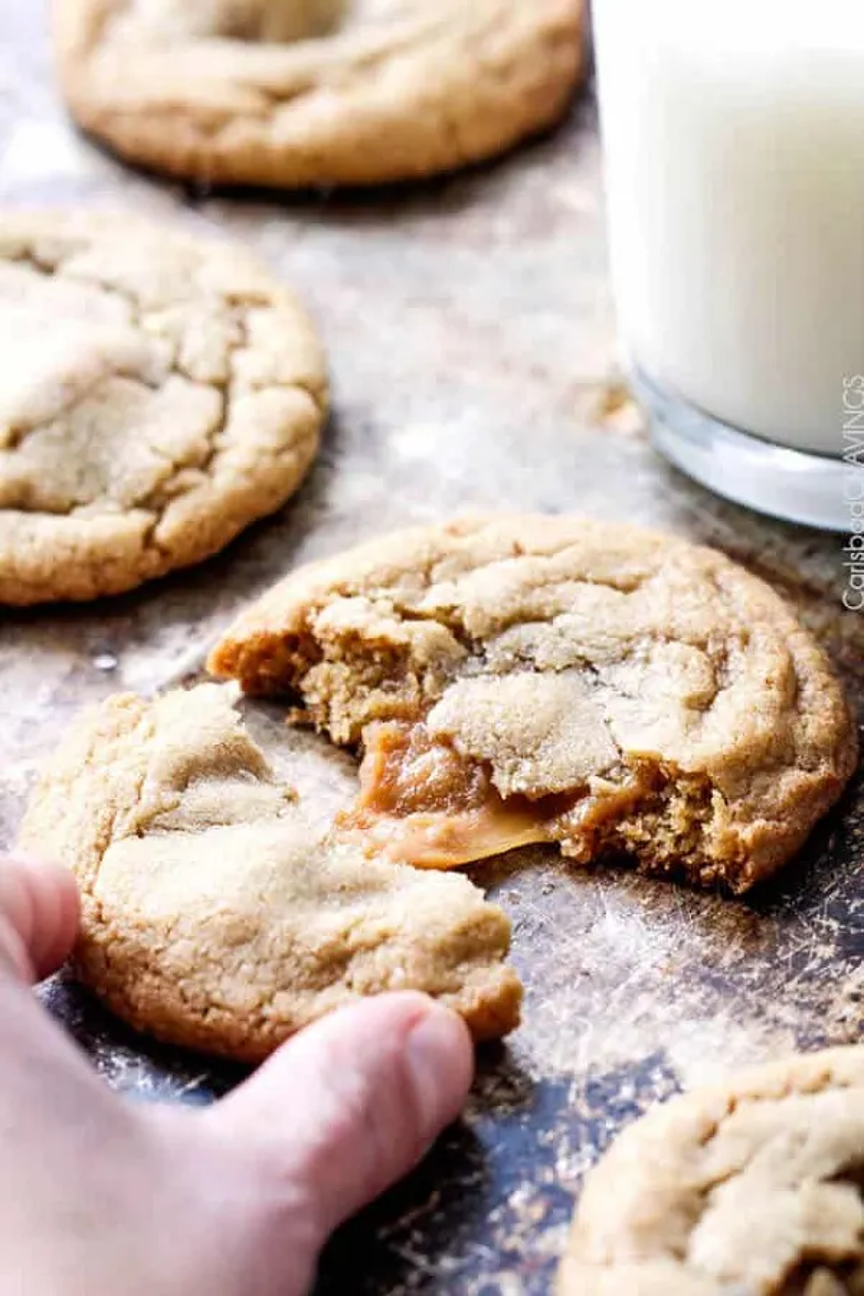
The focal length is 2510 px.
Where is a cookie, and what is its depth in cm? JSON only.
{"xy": [241, 887], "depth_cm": 34.5}
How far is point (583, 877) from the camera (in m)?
0.37
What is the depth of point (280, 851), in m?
0.35
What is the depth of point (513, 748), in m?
0.37
